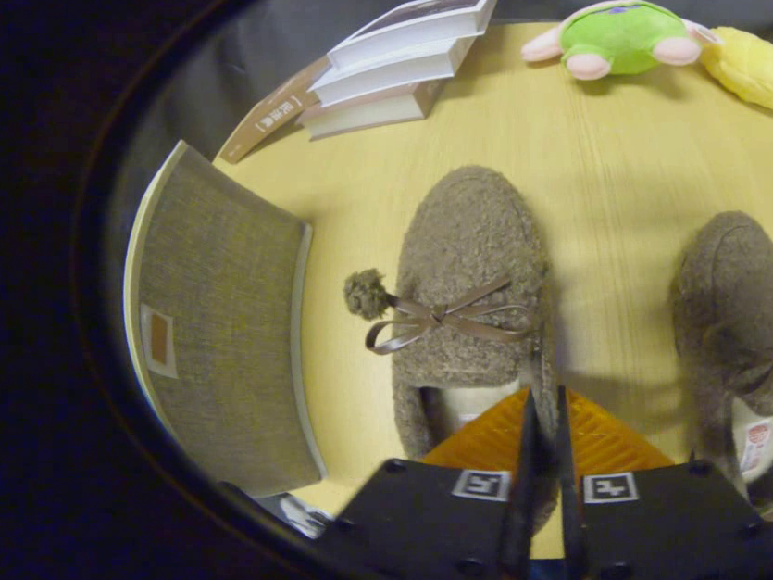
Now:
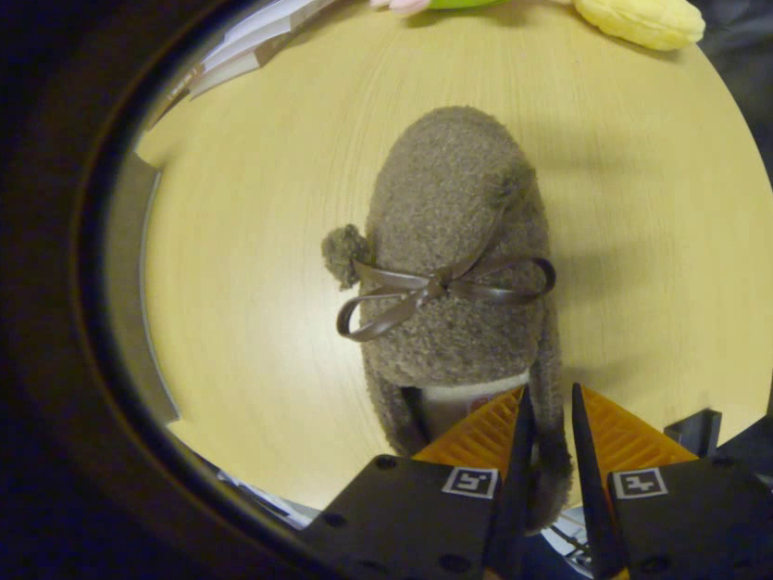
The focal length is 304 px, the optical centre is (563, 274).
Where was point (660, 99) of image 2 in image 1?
out of view
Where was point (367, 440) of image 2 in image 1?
hidden
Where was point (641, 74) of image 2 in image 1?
out of view
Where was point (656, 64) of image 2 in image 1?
out of view
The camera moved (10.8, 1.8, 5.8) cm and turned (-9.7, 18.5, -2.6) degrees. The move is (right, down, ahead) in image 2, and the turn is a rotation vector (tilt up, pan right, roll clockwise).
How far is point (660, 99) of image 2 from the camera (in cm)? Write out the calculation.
In image 1: out of view, so can't triangulate
Depth by eye ≈ 24.2 cm
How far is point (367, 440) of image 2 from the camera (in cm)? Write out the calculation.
In image 1: hidden, so can't triangulate
Depth by eye ≈ 12.4 cm
